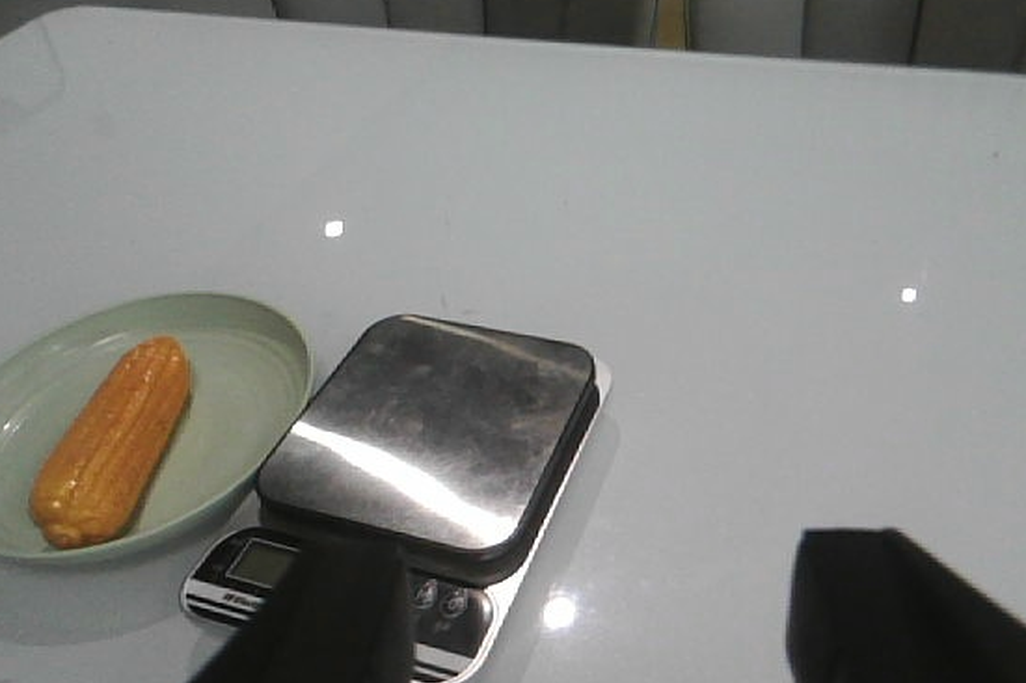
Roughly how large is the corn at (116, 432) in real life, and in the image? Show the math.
Actual span ≈ 12.9 cm
Endpoints: (59, 548), (164, 336)
Span in pixels = √((164 − 59)² + (548 − 336)²) = 237 px
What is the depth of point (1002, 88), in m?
0.744
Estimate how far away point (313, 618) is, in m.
0.096
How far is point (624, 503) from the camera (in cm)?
45.4
